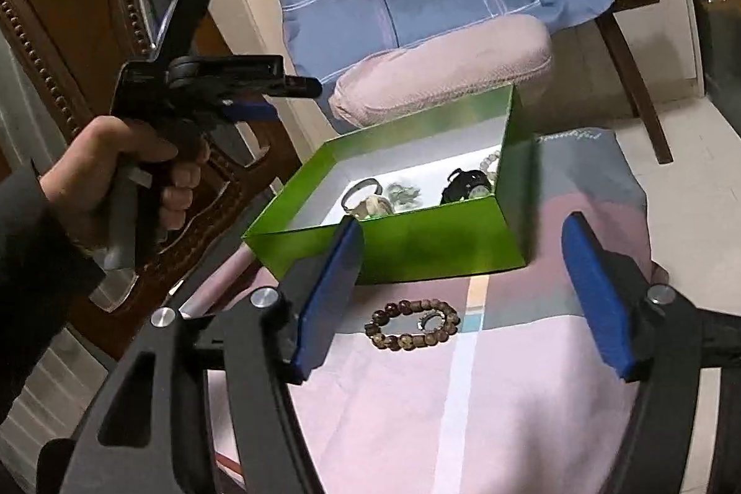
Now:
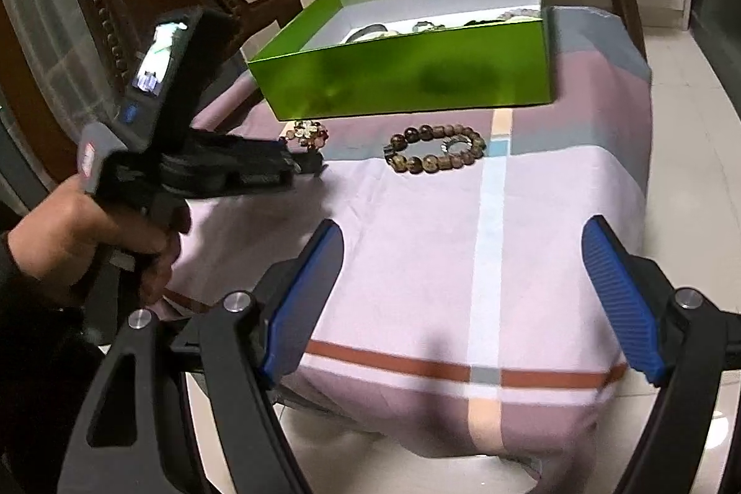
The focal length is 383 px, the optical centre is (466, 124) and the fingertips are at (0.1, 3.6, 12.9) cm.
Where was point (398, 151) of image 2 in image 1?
[380, 326]
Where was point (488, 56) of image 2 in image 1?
[463, 226]
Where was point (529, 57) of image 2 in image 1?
[499, 224]
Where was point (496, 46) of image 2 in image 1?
[467, 217]
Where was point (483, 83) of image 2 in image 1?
[462, 249]
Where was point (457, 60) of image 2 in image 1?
[434, 231]
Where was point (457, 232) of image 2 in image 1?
[426, 413]
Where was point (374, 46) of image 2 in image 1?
[358, 224]
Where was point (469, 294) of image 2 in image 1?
[432, 473]
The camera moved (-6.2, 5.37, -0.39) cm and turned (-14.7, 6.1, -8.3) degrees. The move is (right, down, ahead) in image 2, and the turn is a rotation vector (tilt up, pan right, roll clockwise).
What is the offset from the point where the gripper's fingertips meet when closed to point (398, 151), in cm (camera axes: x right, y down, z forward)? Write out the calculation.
Match in image 1: (380, 326)
Lens distortion: too large to triangulate
Depth by eye ≈ 28.9 cm
Right of the camera = (x - centre x) · depth / focal length = (398 - 466) · 28.9 / 383 = -5.1 cm
Down from the camera = (y - centre y) · depth / focal length = (151 - 124) · 28.9 / 383 = 2.0 cm
Offset = (right, down, depth) - fingertips = (-5.1, 2.0, 28.9) - (0.1, 3.6, 12.9) = (-5.2, -1.6, 16.0) cm
Would closing now pinch that exact spot? no
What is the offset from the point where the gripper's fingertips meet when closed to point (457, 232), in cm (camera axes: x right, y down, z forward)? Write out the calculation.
Match in image 1: (426, 413)
Lens distortion: too large to triangulate
Depth by eye ≈ 22.1 cm
Right of the camera ≈ -0.5 cm
Down from the camera ≈ 6.5 cm
Offset = (right, down, depth) - fingertips = (-0.5, 6.5, 22.1) - (0.1, 3.6, 12.9) = (-0.6, 2.9, 9.2) cm
Would closing now pinch that exact spot? no
